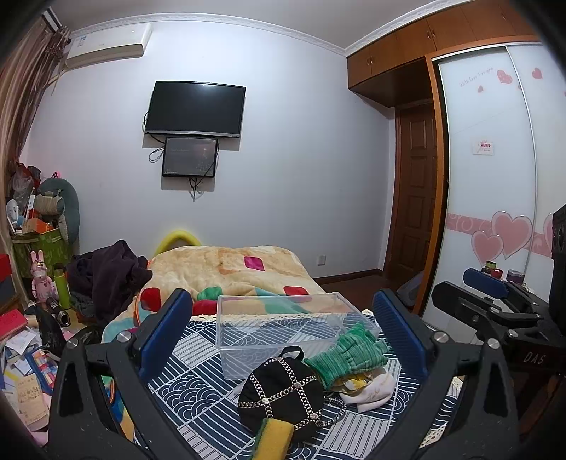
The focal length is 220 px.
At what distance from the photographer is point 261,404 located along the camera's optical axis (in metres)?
0.185

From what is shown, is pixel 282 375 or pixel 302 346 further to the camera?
pixel 302 346

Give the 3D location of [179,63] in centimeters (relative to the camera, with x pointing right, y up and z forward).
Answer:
(-83.6, 132.9, 121.7)

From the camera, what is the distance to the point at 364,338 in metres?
0.266

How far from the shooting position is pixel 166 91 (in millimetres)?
1190

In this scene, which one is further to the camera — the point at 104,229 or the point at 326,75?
the point at 326,75

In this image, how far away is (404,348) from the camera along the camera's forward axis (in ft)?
0.256

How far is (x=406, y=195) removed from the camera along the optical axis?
6.672 ft

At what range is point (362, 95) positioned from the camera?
6.357 ft

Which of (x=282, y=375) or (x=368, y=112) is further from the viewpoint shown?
(x=368, y=112)

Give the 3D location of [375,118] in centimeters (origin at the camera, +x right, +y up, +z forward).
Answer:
(102.1, 123.6, 205.1)

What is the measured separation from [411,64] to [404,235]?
1.690 meters

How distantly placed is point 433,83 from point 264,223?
1722 mm

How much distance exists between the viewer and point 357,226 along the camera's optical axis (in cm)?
217.3

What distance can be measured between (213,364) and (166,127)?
1525 mm

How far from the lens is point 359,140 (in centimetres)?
200.2

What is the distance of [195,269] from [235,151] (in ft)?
3.529
